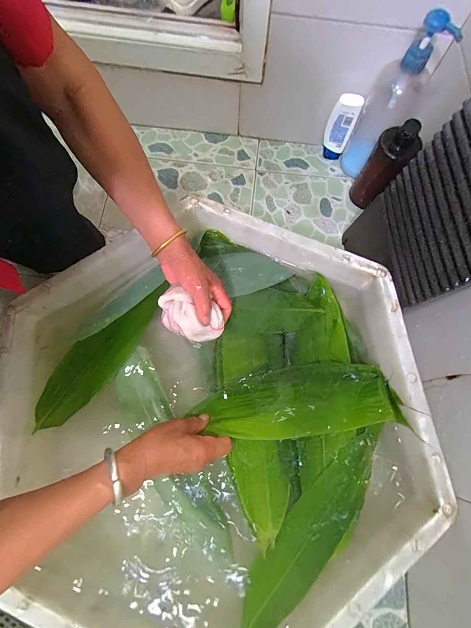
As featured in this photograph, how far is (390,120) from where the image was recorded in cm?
49.4

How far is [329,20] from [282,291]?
1.377ft

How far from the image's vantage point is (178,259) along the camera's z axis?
0.378 m

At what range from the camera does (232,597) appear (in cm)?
34.1

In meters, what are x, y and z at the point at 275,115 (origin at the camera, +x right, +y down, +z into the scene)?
(0.083, -0.416, 0.595)

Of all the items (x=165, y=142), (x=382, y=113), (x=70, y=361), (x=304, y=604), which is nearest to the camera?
(x=304, y=604)

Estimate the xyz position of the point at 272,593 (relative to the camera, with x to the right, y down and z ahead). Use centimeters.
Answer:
(4.4, 33.5, 34.1)

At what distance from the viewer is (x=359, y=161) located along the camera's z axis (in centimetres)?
58.4

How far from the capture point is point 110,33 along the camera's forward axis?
0.526 m

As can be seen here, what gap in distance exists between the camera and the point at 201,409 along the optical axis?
1.356ft

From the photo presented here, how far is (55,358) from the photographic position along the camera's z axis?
1.508 ft

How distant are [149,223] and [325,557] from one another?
46.8 centimetres

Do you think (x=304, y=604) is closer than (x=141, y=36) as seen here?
Yes

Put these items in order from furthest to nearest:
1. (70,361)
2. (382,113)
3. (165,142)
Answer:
(165,142) → (382,113) → (70,361)

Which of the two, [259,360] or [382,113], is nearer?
[259,360]

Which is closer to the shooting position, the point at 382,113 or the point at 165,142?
the point at 382,113

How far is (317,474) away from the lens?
38.3cm

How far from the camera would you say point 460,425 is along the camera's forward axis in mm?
352

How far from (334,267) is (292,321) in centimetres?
10.7

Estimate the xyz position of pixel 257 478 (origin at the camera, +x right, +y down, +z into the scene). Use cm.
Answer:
(2.9, 22.0, 38.1)

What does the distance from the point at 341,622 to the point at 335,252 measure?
0.445 metres

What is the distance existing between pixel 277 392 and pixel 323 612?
238mm

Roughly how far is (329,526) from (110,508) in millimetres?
314
